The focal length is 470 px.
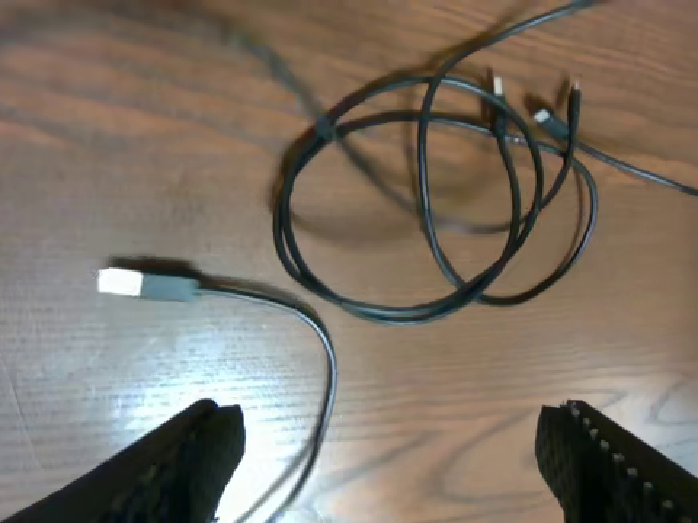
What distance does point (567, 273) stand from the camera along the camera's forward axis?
0.339 m

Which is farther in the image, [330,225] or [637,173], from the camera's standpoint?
[637,173]

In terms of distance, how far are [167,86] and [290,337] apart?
143 millimetres

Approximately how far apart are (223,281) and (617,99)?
0.964 ft

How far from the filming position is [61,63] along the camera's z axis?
212mm

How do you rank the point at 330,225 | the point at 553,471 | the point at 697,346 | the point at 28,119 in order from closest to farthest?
the point at 553,471 → the point at 28,119 → the point at 330,225 → the point at 697,346

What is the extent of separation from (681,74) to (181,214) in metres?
0.370

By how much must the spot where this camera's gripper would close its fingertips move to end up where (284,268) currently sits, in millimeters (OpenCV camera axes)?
(-43, -30, 169)

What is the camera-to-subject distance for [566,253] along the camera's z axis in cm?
33.4

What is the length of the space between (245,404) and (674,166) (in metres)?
0.365

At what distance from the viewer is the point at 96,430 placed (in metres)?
0.250

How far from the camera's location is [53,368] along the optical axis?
0.775 feet

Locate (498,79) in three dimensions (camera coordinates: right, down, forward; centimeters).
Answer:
(9.2, -11.2, 28.3)

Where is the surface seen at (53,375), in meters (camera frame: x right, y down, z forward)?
(-0.140, 0.054, 0.237)

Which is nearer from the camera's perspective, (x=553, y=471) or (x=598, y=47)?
(x=553, y=471)

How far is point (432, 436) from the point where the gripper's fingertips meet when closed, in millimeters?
253

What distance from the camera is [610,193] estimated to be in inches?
13.24

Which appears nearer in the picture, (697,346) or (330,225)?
(330,225)

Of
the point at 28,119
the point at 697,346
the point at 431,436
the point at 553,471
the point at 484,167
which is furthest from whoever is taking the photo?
the point at 697,346

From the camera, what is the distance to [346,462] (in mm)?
307

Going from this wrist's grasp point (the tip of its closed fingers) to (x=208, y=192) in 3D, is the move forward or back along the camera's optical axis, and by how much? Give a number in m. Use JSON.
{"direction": "forward", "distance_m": 0.148}

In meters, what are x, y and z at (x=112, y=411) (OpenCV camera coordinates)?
(-0.119, 0.076, 0.250)

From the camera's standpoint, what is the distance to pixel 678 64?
0.333 meters

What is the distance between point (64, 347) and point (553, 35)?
1.081ft

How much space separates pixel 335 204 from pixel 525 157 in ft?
0.443

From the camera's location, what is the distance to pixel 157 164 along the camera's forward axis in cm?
23.2

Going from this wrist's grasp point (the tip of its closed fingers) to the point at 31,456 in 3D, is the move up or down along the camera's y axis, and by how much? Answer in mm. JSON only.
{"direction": "down", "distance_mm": 61}
